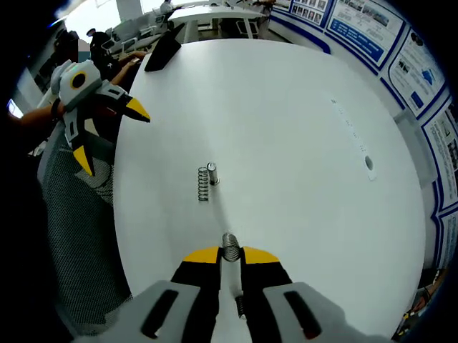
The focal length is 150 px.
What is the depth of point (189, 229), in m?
0.211
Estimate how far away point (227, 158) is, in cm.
25.3
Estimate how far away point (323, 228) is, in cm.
21.9
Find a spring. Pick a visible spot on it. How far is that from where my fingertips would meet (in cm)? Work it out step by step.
Where the fingertips would meet: at (236, 244), depth ≈ 12.5 cm
Spring: at (202, 173), depth ≈ 24.1 cm
Ahead = object depth - fingertip depth = 24.1 - 12.5 = 11.6 cm
Right of the fingertips ≈ -5.0 cm
Down from the fingertips ≈ -6.6 cm
Straight-line distance = sqrt(ahead^2 + right^2 + down^2) = sqrt(11.6^2 + (-5.0)^2 + (-6.6)^2) = 14.3 cm
